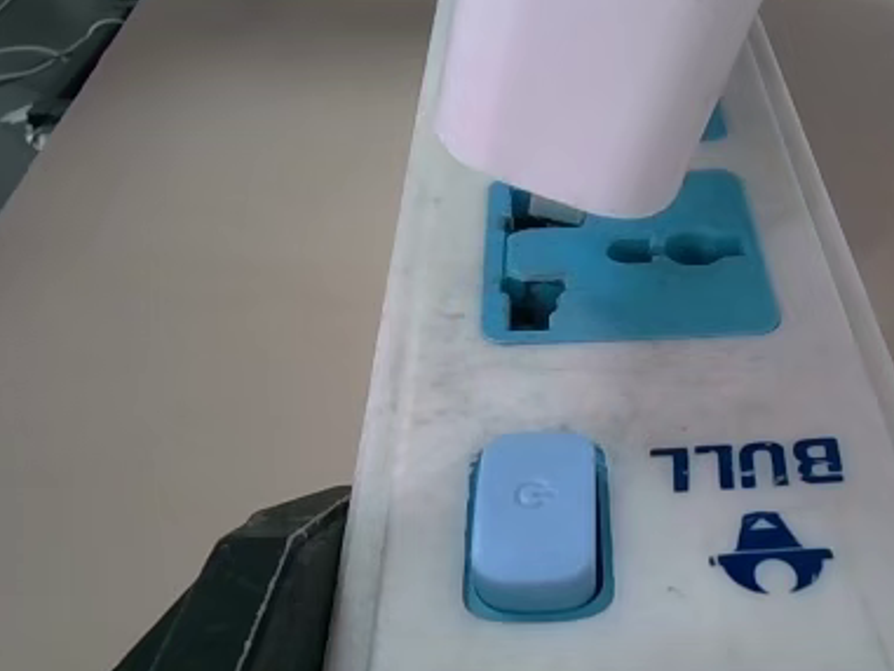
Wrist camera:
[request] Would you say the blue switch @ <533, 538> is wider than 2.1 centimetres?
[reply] no
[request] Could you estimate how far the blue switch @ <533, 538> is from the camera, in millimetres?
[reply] Roughly 79 millimetres from the viewpoint.
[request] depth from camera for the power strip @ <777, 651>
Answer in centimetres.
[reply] Estimated at 7.5 centimetres.
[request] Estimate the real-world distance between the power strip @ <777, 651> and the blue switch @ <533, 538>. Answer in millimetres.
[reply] 22 millimetres
